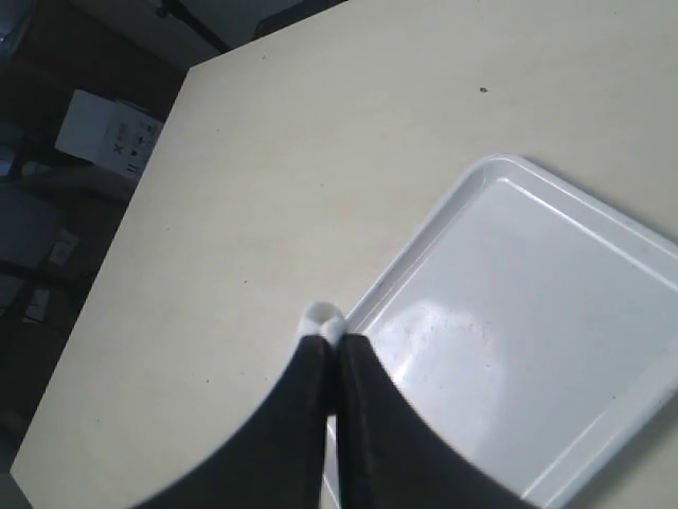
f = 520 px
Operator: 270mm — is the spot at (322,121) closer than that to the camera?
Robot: no
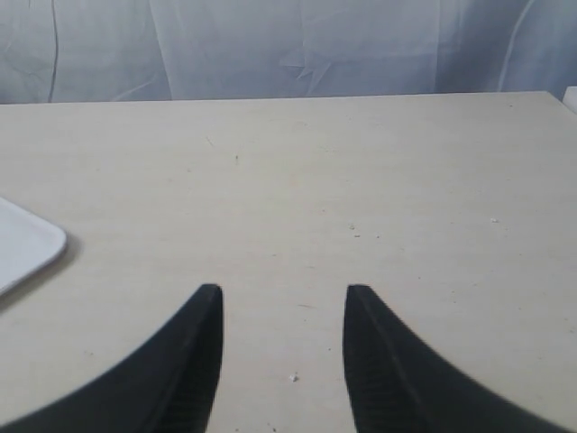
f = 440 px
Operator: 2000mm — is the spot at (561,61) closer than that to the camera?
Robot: yes
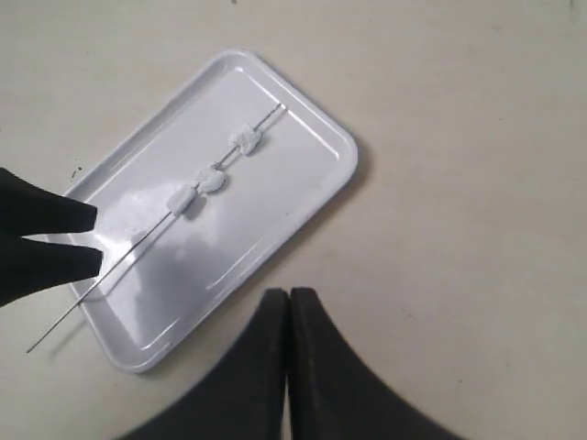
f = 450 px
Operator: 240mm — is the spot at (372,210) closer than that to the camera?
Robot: no
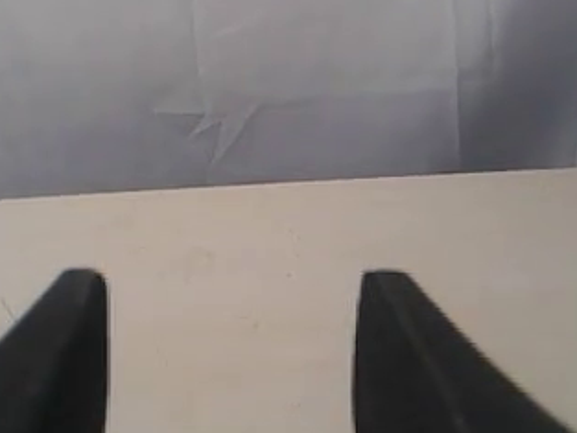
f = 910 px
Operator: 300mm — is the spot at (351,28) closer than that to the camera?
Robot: no
